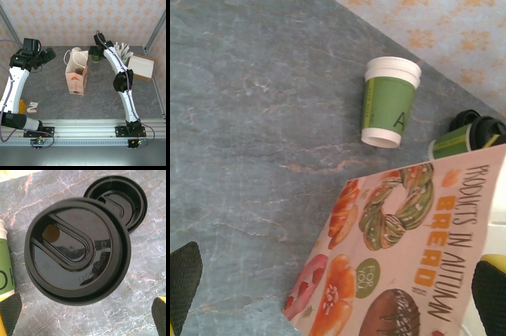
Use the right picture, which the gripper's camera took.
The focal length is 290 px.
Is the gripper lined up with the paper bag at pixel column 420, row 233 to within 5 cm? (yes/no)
no

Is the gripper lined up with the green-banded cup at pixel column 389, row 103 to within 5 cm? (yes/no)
no

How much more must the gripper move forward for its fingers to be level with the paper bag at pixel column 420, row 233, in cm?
13.0

